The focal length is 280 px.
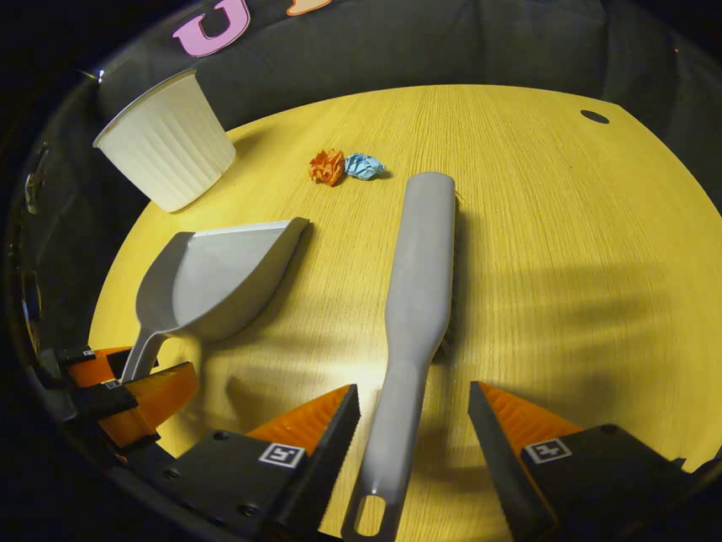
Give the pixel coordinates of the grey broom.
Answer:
(419, 261)

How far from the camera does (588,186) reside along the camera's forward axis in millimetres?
187

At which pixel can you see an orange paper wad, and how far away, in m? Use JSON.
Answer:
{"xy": [327, 166], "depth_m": 0.283}

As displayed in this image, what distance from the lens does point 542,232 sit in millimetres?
181

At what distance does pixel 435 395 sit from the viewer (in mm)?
150

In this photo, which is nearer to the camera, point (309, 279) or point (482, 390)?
point (482, 390)

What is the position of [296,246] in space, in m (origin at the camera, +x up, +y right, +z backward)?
(0.026, -0.062, -0.251)

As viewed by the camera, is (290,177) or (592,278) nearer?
(592,278)

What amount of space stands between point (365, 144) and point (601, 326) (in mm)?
341

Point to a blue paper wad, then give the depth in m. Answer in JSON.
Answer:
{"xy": [364, 166], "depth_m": 0.263}

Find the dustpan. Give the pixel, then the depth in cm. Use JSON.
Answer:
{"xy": [209, 282], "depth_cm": 27.1}

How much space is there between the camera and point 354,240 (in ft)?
0.768

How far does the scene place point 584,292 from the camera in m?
0.146

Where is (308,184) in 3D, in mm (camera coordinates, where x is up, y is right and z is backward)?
(114, -66, -300)

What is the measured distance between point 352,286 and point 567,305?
0.163 meters

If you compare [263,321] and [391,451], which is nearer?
[391,451]

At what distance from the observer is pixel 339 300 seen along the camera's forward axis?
0.206m

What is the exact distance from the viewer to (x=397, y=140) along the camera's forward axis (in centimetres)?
30.0

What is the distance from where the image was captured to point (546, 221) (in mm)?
184

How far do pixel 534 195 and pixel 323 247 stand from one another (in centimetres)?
20.2

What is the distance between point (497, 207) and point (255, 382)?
0.265m
